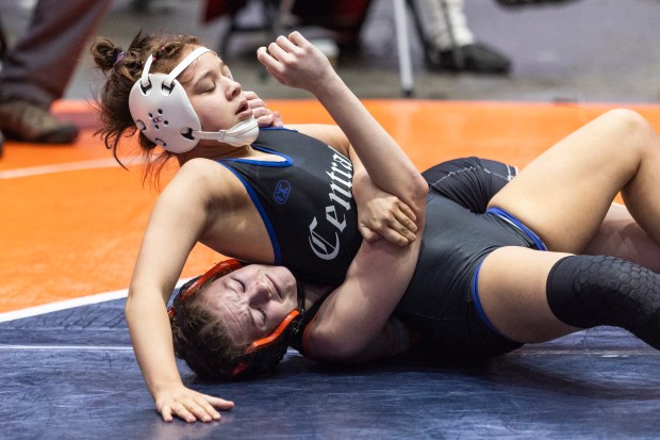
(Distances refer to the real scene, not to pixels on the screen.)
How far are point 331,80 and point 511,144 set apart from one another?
528cm

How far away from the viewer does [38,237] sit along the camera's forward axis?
776 cm

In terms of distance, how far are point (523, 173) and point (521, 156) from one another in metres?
3.97

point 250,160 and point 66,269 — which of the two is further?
point 66,269

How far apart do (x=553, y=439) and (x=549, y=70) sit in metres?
10.5

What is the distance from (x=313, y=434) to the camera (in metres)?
4.43

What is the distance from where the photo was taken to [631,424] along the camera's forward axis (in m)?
4.46

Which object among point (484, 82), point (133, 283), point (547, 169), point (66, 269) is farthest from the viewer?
point (484, 82)

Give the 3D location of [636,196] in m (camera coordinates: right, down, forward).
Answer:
(0.76, -0.06, 5.66)

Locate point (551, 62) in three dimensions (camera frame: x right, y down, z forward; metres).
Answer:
(1.48, -1.05, 15.29)

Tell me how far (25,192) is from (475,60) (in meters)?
6.15

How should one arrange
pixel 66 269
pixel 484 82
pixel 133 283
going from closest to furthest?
pixel 133 283
pixel 66 269
pixel 484 82

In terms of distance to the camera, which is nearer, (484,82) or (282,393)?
(282,393)

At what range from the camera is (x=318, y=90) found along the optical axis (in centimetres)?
501

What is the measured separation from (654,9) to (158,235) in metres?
14.3

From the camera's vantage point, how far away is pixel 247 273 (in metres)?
5.08

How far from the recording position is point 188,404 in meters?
4.52

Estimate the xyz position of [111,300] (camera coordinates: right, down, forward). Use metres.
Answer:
(-0.62, 0.23, 6.48)

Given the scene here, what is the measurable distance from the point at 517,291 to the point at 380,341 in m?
0.61

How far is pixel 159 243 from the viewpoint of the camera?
4.78 metres

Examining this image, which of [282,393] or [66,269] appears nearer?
[282,393]

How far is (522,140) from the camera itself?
10422mm

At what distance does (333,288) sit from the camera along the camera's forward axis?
5406mm
